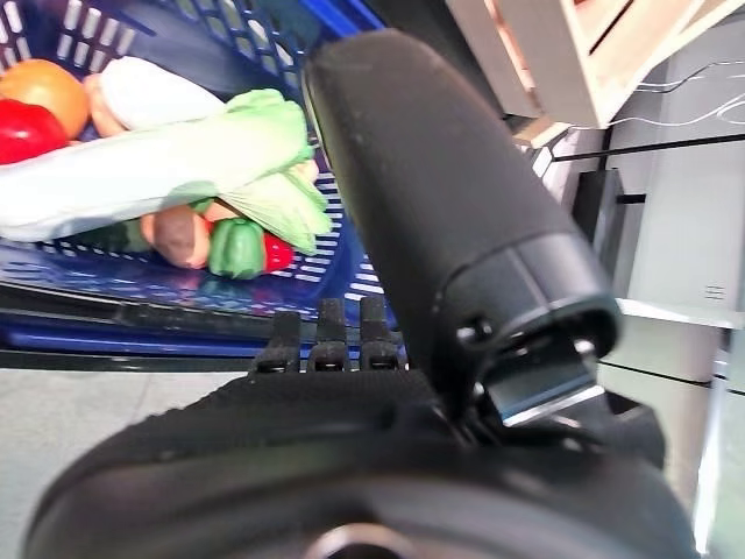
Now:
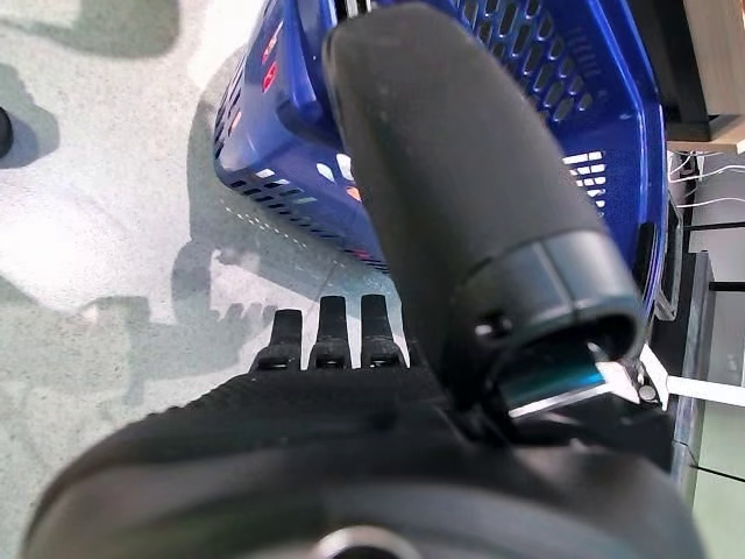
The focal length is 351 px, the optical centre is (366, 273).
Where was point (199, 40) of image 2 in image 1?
out of view
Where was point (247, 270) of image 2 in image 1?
hidden
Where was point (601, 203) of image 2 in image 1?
hidden
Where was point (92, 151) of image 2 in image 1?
out of view
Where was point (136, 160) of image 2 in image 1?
out of view
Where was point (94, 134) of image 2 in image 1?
out of view
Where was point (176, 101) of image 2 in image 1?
out of view
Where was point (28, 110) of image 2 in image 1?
out of view
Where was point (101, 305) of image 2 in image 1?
out of view
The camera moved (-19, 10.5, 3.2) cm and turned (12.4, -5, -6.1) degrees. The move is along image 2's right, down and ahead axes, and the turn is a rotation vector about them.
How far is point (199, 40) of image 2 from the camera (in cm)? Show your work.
Match in image 1: out of view, so can't triangulate
Depth by eye ≈ 41.2 cm
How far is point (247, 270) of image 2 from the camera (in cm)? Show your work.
Match in image 1: hidden, so can't triangulate
Depth by eye ≈ 46.1 cm
